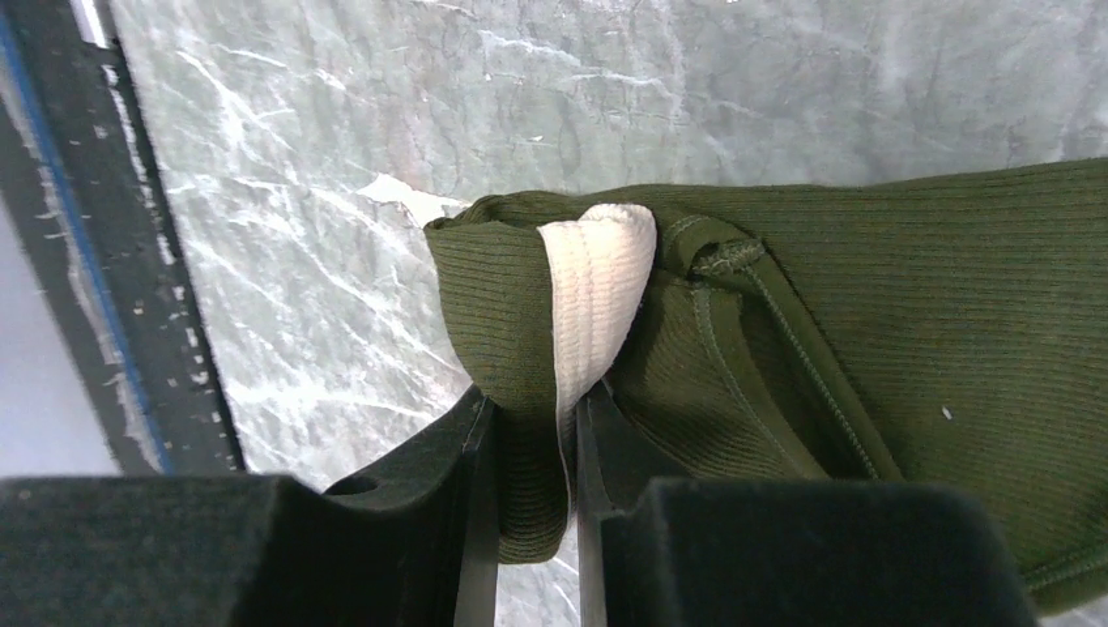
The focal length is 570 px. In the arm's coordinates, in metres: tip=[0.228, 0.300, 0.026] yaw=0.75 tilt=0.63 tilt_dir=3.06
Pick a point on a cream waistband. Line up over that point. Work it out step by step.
Cream waistband: at (595, 281)
Going straight down, the gripper lands at: (571, 354)
Gap right in the picture: about 0.022 m
Gap up in the picture: about 0.038 m
Picture right, in the arm's axes = (cos(yaw), sin(yaw)) = (cos(0.75), sin(0.75)) = (0.732, 0.682)
Picture up, in the arm's axes = (-sin(yaw), cos(yaw)) = (-0.682, 0.732)
Move = gap right * picture right + gap up * picture up = 0.022 * (0.732, 0.682) + 0.038 * (-0.682, 0.732) = (-0.010, 0.043) m
Target = tip + move = (0.228, 0.300) + (-0.010, 0.043) = (0.218, 0.343) m
Distance to move = sqrt((-0.010)^2 + 0.043^2) = 0.044 m
Already lined up (within 0.02 m)? 0.044 >= 0.02, so no
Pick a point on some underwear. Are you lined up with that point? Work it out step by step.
Underwear: at (810, 314)
Going straight down, the gripper lands at: (571, 354)
Gap right in the picture: about 0.061 m
Gap up in the picture: about 0.030 m
Picture right, in the arm's axes = (cos(yaw), sin(yaw)) = (cos(0.75), sin(0.75)) = (0.732, 0.682)
Picture up, in the arm's axes = (-sin(yaw), cos(yaw)) = (-0.682, 0.732)
Move = gap right * picture right + gap up * picture up = 0.061 * (0.732, 0.682) + 0.030 * (-0.682, 0.732) = (0.024, 0.064) m
Target = tip + move = (0.228, 0.300) + (0.024, 0.064) = (0.252, 0.364) m
Distance to move = sqrt(0.024^2 + 0.064^2) = 0.068 m
Lined up (within 0.02 m)? 0.068 >= 0.02, so no
